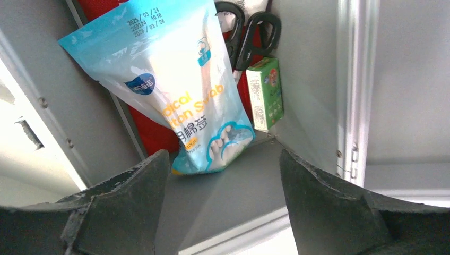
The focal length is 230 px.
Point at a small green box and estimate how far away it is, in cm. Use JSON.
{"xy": [263, 73], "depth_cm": 18.7}
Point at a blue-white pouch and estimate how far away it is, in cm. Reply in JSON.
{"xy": [149, 50], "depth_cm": 14.5}
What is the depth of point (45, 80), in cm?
10.1
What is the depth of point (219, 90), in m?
0.184
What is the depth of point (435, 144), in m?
0.181
